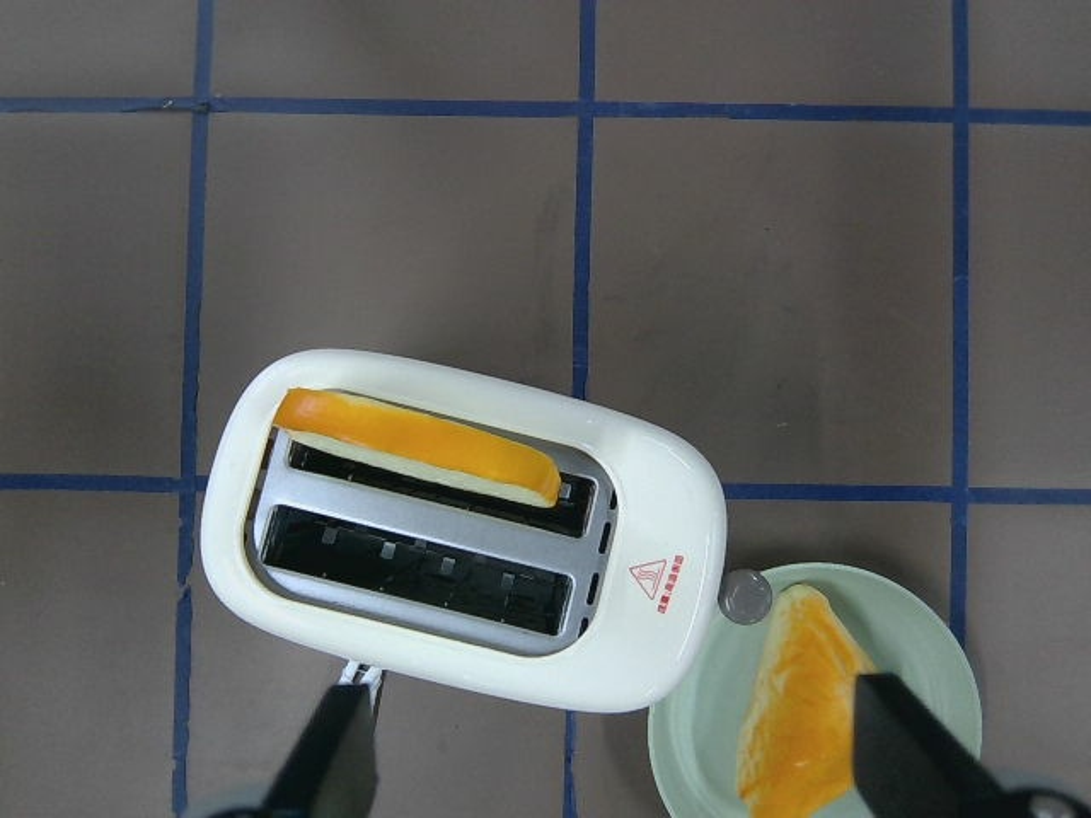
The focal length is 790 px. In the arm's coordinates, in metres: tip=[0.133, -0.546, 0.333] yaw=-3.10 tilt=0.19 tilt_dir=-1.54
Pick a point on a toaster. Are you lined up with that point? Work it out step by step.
Toaster: pixel (577, 604)
Where the gripper would land: (579, 577)
Gap right in the image: about -0.001 m
Gap up in the image: about -0.011 m
Image right, in the arm's axes = (cos(yaw), sin(yaw)) = (cos(-3.10), sin(-3.10)) = (-0.999, -0.042)
Image up, in the arm's axes = (-sin(yaw), cos(yaw)) = (0.042, -0.999)
Move = gap right * image right + gap up * image up = -0.001 * (-0.999, -0.042) + (-0.011) * (0.042, -0.999) = (0.001, 0.011) m
Goal = tip + move = (0.133, -0.546) + (0.001, 0.011) = (0.134, -0.535) m
Distance to move = sqrt(0.001^2 + 0.011^2) = 0.011 m
Lined up (within 0.02 m)? 0.011 < 0.02, so yes
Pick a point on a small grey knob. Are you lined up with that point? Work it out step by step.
Small grey knob: pixel (744, 600)
Where the gripper would land: (579, 577)
Gap right in the image: about 0.072 m
Gap up in the image: about -0.014 m
Image right, in the arm's axes = (cos(yaw), sin(yaw)) = (cos(-3.10), sin(-3.10)) = (-0.999, -0.042)
Image up, in the arm's axes = (-sin(yaw), cos(yaw)) = (0.042, -0.999)
Move = gap right * image right + gap up * image up = 0.072 * (-0.999, -0.042) + (-0.014) * (0.042, -0.999) = (-0.073, 0.011) m
Goal = tip + move = (0.133, -0.546) + (-0.073, 0.011) = (0.060, -0.535) m
Distance to move = sqrt((-0.073)^2 + 0.011^2) = 0.074 m
Lined up (within 0.02 m)? 0.074 >= 0.02, so no
